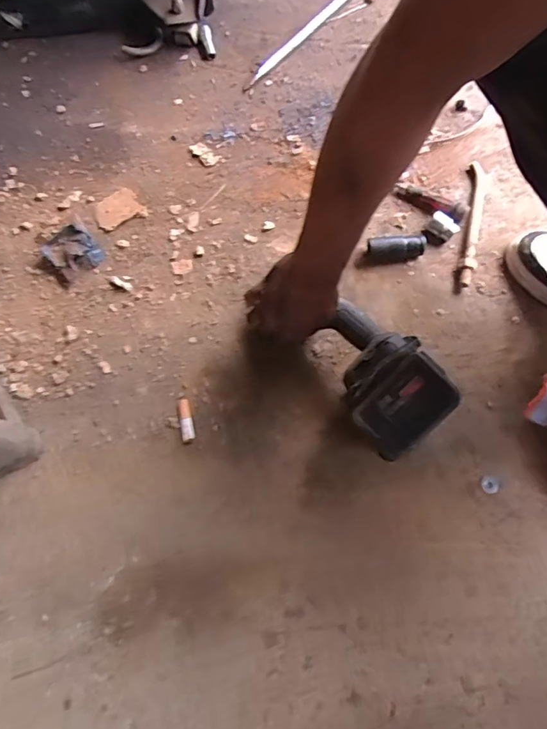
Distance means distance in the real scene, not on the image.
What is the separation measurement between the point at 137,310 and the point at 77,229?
14.4 centimetres

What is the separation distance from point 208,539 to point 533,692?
1.195 ft

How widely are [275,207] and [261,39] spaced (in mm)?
369

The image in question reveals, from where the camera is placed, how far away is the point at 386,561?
23.08 inches

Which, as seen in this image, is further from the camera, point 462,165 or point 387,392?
point 462,165

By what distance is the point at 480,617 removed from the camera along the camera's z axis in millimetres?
563

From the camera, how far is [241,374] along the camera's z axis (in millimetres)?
654

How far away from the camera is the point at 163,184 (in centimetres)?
74.2

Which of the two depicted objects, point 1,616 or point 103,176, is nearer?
point 1,616

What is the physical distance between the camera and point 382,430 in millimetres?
547

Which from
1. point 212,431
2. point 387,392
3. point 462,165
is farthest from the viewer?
point 462,165

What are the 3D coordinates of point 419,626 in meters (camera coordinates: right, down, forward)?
(0.156, 0.273, 0.565)

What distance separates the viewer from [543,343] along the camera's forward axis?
64.6 cm

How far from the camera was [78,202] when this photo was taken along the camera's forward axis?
73.0cm

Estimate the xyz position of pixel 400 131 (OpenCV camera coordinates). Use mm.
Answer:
(101, -186, 369)

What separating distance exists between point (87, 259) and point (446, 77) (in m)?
0.530

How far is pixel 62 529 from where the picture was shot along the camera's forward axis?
0.601 metres

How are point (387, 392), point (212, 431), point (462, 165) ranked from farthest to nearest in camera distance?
1. point (462, 165)
2. point (212, 431)
3. point (387, 392)

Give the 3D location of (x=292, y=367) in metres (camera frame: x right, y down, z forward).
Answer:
(0.025, 0.001, 0.657)

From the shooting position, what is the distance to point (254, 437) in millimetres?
627

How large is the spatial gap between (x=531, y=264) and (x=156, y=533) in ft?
1.907

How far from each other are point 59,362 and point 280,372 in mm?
285

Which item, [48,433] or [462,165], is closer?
[48,433]
